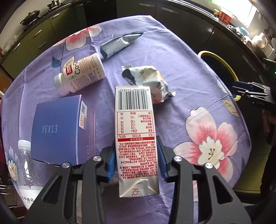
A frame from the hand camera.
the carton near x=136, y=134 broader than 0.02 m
yep
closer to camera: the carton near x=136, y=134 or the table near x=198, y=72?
carton
